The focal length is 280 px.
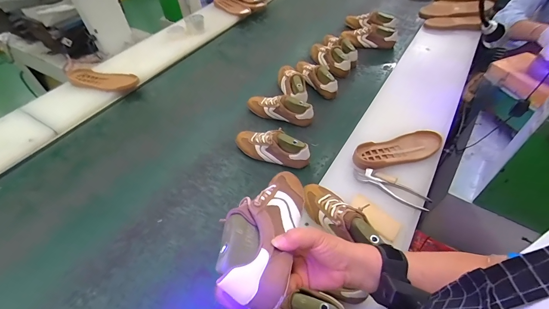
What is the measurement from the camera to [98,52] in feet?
4.296

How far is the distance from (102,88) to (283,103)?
2.388ft

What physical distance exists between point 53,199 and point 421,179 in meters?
1.035

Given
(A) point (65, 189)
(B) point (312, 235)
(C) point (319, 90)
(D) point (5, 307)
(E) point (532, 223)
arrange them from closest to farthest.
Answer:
(B) point (312, 235)
(D) point (5, 307)
(E) point (532, 223)
(A) point (65, 189)
(C) point (319, 90)

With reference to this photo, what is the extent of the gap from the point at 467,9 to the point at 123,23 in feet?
5.229

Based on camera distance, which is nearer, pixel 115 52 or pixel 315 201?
pixel 315 201

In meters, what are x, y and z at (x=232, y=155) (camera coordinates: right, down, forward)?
(-0.135, 0.003, 0.891)

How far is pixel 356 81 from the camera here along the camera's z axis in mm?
1115

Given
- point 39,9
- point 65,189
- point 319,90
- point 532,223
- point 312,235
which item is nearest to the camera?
point 312,235

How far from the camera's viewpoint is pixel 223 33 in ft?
4.661

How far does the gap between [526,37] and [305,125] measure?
0.864 metres

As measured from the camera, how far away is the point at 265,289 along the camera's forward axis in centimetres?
31.4

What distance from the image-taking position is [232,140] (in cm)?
94.3

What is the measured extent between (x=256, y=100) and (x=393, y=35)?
745mm

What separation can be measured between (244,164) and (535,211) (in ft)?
2.467

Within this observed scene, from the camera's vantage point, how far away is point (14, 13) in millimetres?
1389

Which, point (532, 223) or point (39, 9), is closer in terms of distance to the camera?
point (532, 223)

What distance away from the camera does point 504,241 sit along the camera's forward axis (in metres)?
0.762

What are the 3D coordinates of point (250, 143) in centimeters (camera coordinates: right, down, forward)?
(-7.4, -3.4, 87.3)

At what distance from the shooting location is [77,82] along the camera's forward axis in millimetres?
1101

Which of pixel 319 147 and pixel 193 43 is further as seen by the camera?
pixel 193 43

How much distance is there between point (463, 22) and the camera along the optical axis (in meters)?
1.217

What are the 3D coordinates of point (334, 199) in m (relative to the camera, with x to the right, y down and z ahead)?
(0.138, 0.104, 0.639)
